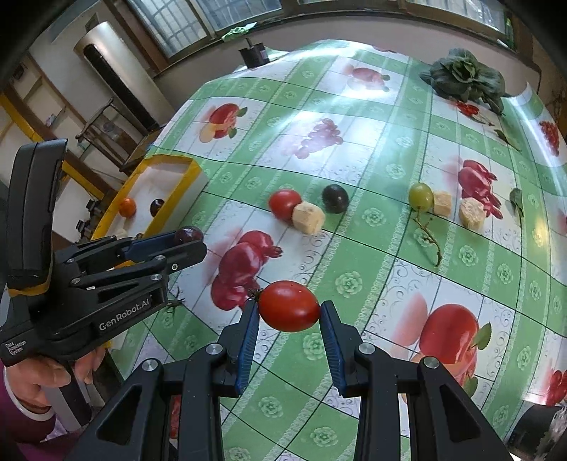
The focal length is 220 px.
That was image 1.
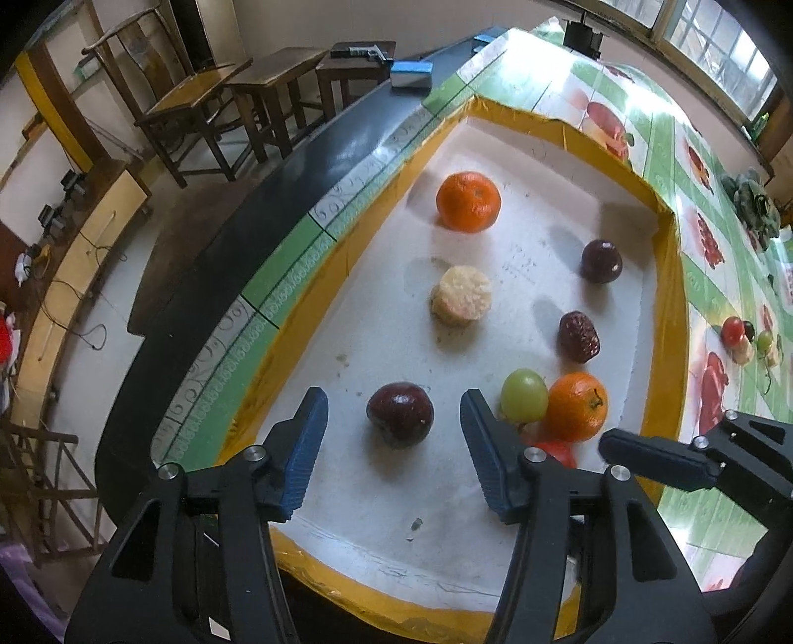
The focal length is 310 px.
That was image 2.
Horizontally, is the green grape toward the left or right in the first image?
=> Right
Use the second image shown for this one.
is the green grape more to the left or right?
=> Right
